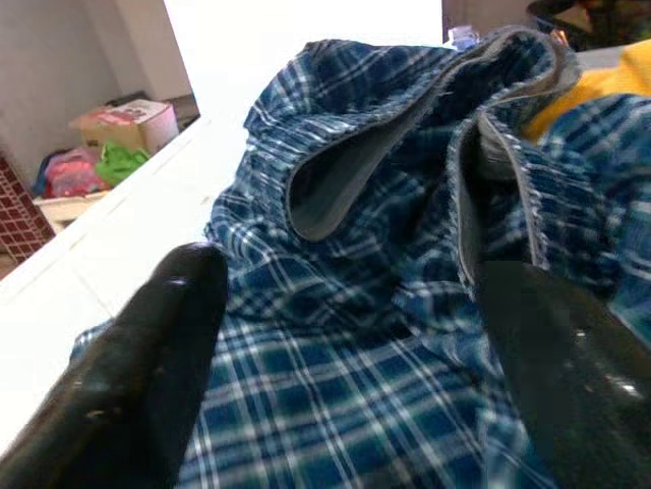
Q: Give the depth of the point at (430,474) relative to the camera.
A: Around 115 millimetres.
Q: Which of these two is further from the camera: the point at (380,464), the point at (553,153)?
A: The point at (553,153).
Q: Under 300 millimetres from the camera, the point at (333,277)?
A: Yes.
